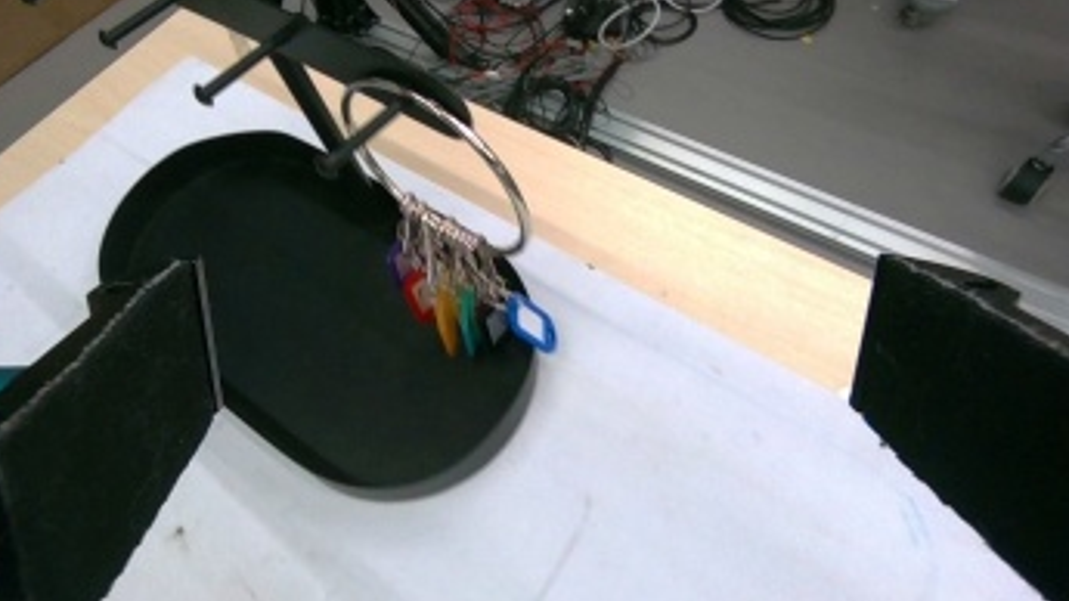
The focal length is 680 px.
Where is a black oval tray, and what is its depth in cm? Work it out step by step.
Pixel: (391, 416)
Opposite edges: (226, 406), (386, 250)
Size in the image = sqrt((386 - 226)^2 + (406 - 250)^2) = 223 px
Real size ≈ 12.8 cm
Depth = focal length * real size / size in the image = 680 * 12.8 / 223 = 39.0 cm
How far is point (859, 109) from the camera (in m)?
1.227
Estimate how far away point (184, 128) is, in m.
0.520
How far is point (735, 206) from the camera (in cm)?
117.0
